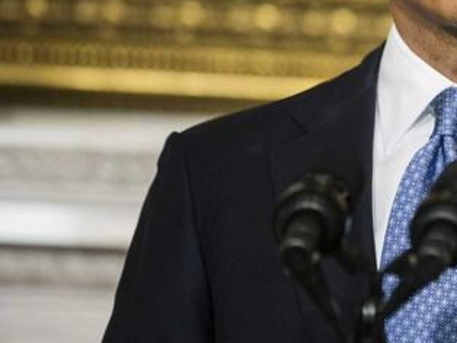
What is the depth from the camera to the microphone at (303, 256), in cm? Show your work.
Edges: (330, 173), (328, 322)
Real span across the view ≈ 9.8 cm
Span in pixels = √((330 - 328)² + (322 - 173)²) = 149 px
Focal length ≈ 9800 px
Depth = focal length · real span / span in pixels = 9800 · 9.8 / 149 = 644.6 cm
